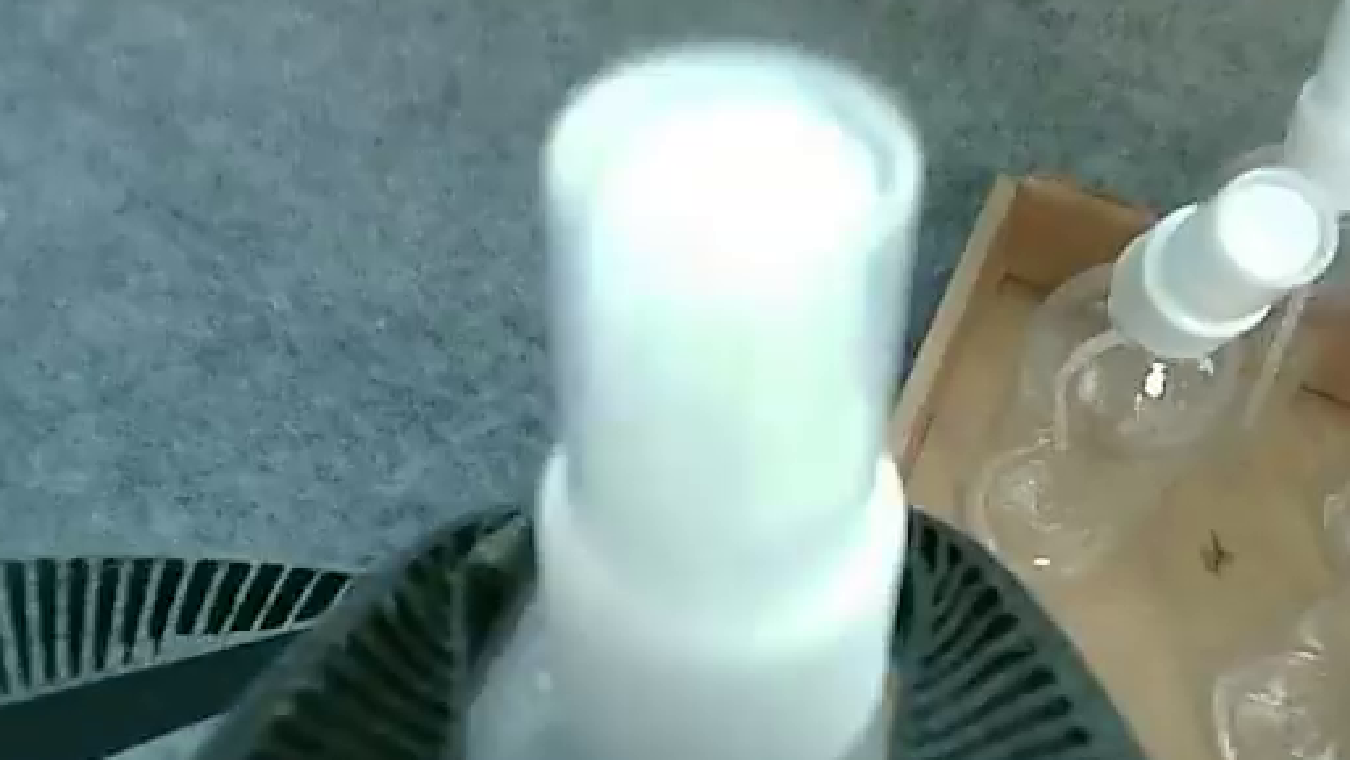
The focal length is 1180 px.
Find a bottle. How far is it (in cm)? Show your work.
Position in the image: (1130, 374)
Opposite edges: (1052, 294), (1224, 420)
Apparent size = √((1224 − 1052)² + (420 − 294)²) = 213 px
Real size ≈ 4.0 cm
Depth = focal length × real size / apparent size = 1180 × 4.0 / 213 = 22.2 cm
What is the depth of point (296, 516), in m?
0.300
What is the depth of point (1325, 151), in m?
0.214
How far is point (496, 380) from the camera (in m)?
0.320
